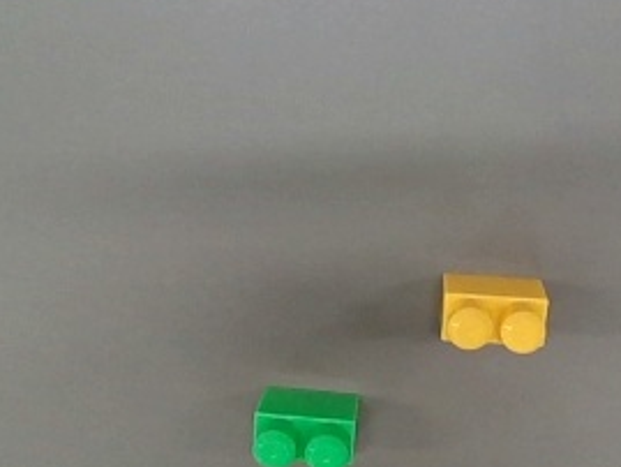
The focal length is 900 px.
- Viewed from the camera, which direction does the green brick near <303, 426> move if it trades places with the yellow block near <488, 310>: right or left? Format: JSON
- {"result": "right"}
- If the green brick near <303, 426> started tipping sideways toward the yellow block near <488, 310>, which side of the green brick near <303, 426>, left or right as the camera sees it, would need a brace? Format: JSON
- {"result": "right"}
